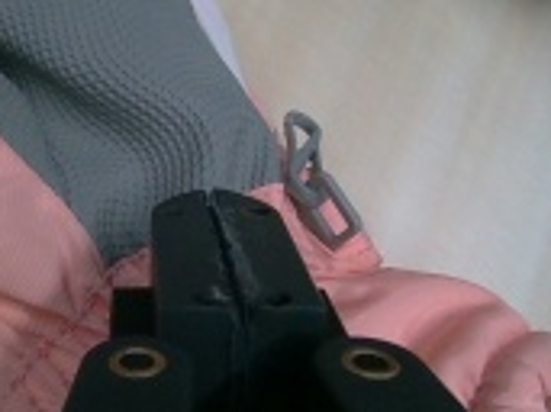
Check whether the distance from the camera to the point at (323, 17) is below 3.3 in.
No
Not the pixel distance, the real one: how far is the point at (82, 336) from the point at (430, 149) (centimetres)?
10.4 cm
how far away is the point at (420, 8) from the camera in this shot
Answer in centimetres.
19.4 cm
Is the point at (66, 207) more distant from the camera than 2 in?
Yes
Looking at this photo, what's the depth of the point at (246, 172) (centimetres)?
13.8 cm
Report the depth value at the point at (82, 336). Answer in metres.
0.109 m
